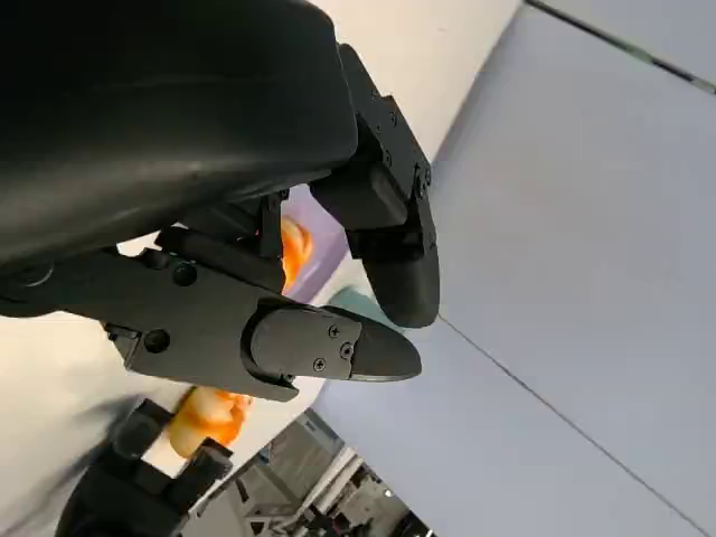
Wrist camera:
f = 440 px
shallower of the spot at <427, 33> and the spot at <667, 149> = spot at <427, 33>
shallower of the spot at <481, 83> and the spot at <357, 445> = spot at <481, 83>
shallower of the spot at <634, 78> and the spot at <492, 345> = spot at <634, 78>
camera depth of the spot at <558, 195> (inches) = 20.1
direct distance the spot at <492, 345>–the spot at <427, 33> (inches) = 15.7
